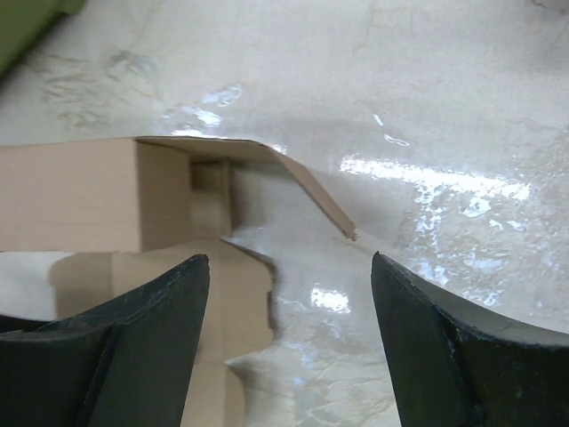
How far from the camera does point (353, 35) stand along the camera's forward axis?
243 millimetres

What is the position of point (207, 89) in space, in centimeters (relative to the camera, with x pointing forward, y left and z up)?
(26.9, 6.5, 10.0)

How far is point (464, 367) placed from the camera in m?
0.068

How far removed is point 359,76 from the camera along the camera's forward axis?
0.800 feet

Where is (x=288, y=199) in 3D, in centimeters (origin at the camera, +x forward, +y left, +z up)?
(25.9, 0.2, 1.4)

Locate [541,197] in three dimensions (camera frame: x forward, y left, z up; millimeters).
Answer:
(222, -161, 14)

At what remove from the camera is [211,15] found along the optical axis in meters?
0.266

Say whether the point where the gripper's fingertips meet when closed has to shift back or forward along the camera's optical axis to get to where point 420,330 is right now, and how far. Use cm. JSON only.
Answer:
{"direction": "back", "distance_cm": 5.9}

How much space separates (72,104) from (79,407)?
30.8cm

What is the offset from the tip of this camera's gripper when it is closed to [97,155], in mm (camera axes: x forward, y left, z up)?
(28, 98, 50)

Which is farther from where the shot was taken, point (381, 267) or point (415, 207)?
point (415, 207)

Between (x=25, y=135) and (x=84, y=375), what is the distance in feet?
1.108

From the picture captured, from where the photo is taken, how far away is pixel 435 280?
0.239m

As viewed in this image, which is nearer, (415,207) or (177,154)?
(177,154)

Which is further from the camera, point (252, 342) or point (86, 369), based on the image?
point (252, 342)

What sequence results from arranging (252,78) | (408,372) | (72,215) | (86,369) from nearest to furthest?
(86,369) < (408,372) < (72,215) < (252,78)

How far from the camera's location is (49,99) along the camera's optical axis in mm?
302

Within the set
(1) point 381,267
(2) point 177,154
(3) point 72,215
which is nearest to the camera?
(1) point 381,267

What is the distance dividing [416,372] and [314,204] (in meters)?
0.170

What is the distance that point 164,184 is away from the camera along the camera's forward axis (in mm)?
194

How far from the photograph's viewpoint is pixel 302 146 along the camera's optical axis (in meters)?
0.255

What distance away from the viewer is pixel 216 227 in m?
0.272

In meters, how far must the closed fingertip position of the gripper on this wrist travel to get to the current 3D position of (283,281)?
0.118

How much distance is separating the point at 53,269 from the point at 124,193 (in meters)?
0.194

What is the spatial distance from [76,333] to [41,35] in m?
0.346

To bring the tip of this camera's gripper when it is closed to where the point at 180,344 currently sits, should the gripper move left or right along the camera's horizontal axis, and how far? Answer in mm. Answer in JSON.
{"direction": "left", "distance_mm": 34}

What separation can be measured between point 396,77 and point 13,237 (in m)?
0.256
